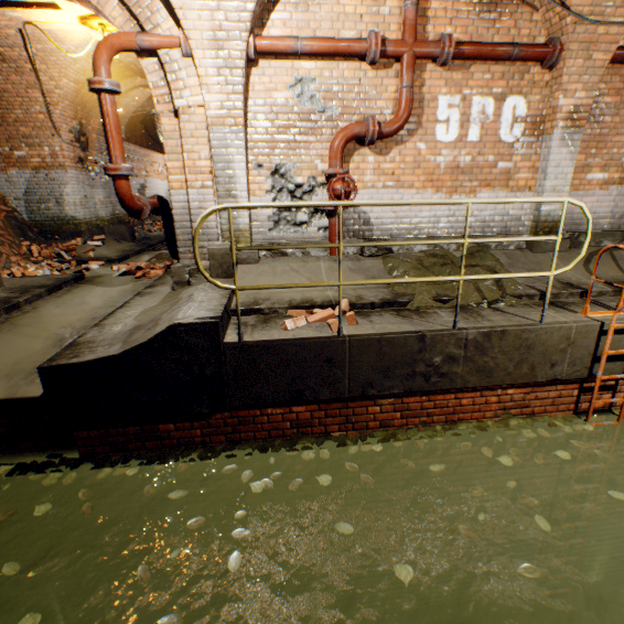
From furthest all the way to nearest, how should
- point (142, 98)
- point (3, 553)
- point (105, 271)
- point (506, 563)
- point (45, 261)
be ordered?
point (142, 98) → point (45, 261) → point (105, 271) → point (506, 563) → point (3, 553)

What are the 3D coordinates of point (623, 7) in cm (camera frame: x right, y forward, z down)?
(404, 448, -396)

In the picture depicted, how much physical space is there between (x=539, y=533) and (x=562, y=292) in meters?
3.33

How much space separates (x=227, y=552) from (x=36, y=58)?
10.4 meters

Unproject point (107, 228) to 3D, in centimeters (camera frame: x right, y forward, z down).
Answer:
(-640, 1109, -262)

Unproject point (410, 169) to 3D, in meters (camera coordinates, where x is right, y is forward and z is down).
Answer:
(1.51, 5.33, -2.18)

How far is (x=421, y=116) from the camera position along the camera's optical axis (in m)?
5.11

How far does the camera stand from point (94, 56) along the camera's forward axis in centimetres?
433

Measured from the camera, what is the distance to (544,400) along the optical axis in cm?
418

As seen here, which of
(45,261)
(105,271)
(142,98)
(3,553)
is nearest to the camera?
(3,553)

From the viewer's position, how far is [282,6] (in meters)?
4.52

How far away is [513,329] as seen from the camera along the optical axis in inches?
148

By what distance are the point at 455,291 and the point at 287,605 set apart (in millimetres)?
4762

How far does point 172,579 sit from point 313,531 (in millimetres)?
1834

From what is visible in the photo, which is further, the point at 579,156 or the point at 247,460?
the point at 579,156

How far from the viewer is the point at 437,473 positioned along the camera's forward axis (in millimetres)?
4356

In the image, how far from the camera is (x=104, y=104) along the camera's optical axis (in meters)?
4.49

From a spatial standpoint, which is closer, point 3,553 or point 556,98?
point 3,553

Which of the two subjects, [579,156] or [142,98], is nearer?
[579,156]

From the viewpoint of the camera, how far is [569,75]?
490 cm

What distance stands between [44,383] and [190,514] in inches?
84.8

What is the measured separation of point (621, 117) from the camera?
5423 millimetres

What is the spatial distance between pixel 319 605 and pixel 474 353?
407 cm
